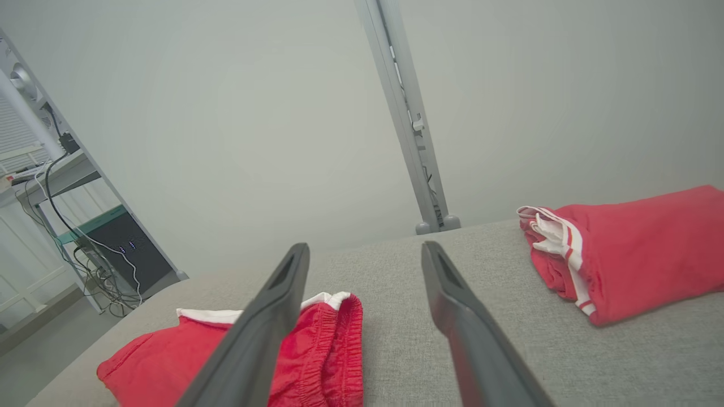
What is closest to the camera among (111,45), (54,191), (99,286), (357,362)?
(357,362)

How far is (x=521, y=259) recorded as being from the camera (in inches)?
11.68

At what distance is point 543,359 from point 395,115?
0.51 meters

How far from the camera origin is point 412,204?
2.236 feet

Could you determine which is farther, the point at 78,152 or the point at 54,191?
the point at 54,191

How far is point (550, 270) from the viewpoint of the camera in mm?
257

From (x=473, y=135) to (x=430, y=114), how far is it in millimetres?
100

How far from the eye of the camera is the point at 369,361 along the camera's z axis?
0.803ft

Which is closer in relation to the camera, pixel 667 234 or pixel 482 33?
pixel 667 234

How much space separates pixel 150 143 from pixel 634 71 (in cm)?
112.1

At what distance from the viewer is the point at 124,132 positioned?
0.78 m

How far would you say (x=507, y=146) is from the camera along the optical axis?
1.888 feet

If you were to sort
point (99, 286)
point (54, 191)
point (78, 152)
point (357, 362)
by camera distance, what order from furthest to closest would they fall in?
point (99, 286) > point (54, 191) > point (78, 152) > point (357, 362)

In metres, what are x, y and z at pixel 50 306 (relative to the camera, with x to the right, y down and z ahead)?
(-1.830, 0.614, 1.537)

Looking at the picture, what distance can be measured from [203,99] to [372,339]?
69.6 centimetres

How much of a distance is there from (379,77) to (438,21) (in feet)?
0.48

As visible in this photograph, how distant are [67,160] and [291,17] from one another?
86.3cm

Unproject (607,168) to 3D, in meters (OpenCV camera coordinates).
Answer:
(0.487, -0.067, 0.537)

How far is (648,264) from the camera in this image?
21.1cm

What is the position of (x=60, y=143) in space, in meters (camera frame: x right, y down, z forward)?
(-1.105, -0.217, 0.972)

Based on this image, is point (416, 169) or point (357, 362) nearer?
point (357, 362)

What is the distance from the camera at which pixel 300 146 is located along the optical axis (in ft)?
2.24

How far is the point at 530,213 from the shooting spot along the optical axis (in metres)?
0.32
